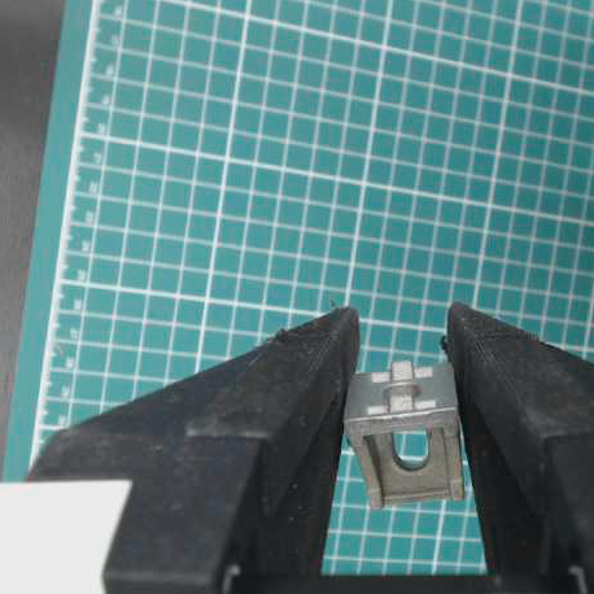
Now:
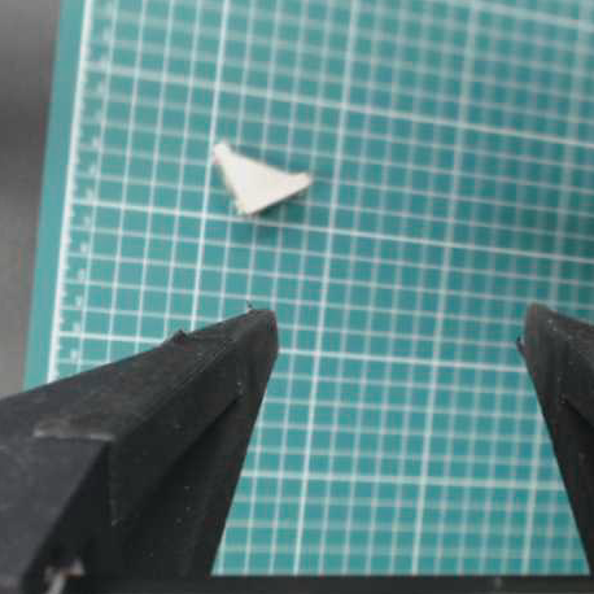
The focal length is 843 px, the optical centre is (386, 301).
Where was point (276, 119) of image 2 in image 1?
[313, 57]
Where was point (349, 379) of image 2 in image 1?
[376, 347]
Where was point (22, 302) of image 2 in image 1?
[23, 245]
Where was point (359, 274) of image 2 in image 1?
[394, 234]
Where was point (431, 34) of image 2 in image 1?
out of view
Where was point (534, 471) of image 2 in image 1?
hidden
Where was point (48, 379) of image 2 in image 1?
[49, 331]
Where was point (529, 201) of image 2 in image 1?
[580, 165]
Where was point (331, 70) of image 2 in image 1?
[376, 6]
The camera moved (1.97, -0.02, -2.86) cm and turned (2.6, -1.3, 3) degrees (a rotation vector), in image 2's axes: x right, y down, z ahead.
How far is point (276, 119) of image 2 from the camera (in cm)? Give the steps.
Same point in image 1: (313, 57)
Lens distortion: small
Without the rotation = (313, 57) rotated by (-2.6, 1.3, -3) degrees = (321, 102)
Disparity in x = 321 - 276 = 45 px
Pixels from centre = 321 - 386 = -65 px
Depth = (focal length * move right - pixels from centre * move ahead) / disparity = (843 * 1.97 - (-65) * (-2.86)) / 45 = (1660.71 - 185.9) / 45 = 1474.81 / 45 = 32.8 cm
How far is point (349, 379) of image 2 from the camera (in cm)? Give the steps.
Same point in image 1: (376, 347)
Lens distortion: small
Without the rotation = (376, 347) rotated by (-2.6, 1.3, -3) degrees = (399, 385)
Disparity in x = 399 - 349 = 50 px
Pixels from centre = 399 - 386 = 13 px
Depth = (focal length * move right - pixels from centre * move ahead) / disparity = (843 * 1.97 - 13 * (-2.86)) / 50 = (1660.71 - (-37.18)) / 50 = 1697.89 / 50 = 34.0 cm
